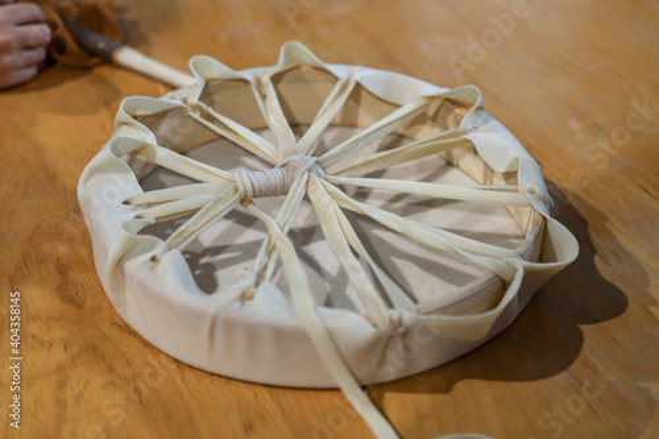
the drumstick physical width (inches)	0.8
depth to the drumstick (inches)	42.0
